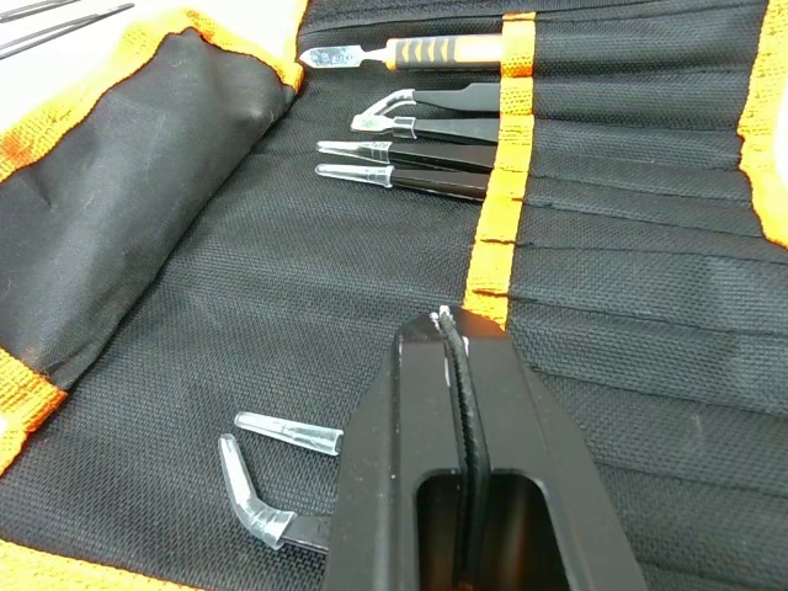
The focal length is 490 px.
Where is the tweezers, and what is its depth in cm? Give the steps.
Position in the image: (447, 156)
Edges: (325, 153), (493, 159)
Size in the image = sqrt((493 - 325)^2 + (159 - 153)^2) = 168 px
True size: about 5.5 cm
Depth = focal length * true size / size in the image = 490 * 5.5 / 168 = 16.0 cm
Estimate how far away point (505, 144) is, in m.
0.15
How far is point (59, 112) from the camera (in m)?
0.13
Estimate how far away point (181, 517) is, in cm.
9.0
